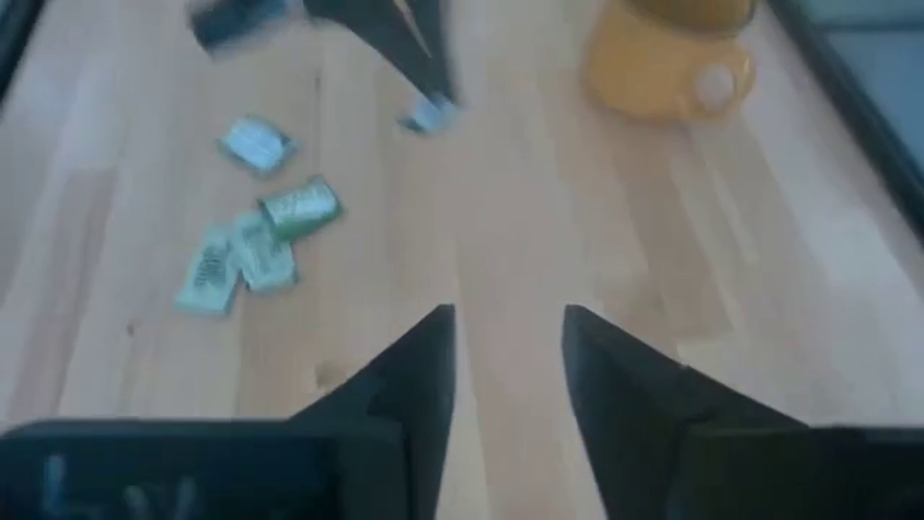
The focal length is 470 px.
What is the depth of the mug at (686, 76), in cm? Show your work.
Actual span: about 12.5 cm
Endpoints: (590, 47), (746, 94)
Apparent span = sqrt((746 - 590)^2 + (94 - 47)^2) = 163 px
Depth = focal length * actual span / apparent span = 470 * 12.5 / 163 = 36.0 cm
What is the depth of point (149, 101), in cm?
36.0
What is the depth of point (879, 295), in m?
0.35
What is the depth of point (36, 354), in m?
0.26
